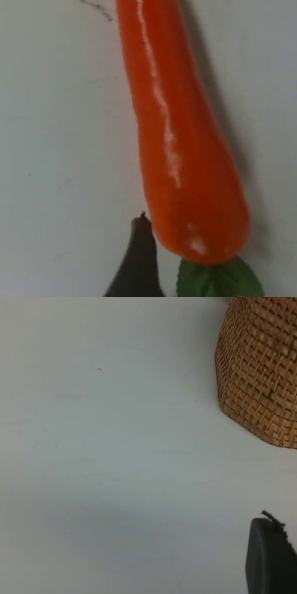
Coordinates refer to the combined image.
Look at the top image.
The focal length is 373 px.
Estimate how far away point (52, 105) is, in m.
0.176
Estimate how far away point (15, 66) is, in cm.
17.3
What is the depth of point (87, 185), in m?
0.182
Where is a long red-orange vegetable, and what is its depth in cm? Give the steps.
Pixel: (178, 144)
Edge pixels: (138, 139), (214, 119)
Size in pixels = sqrt((214 - 138)^2 + (139 - 119)^2) = 79 px
Actual size: about 3.3 cm
Distance = focal length * actual size / size in pixels = 373 * 3.3 / 79 = 15.6 cm
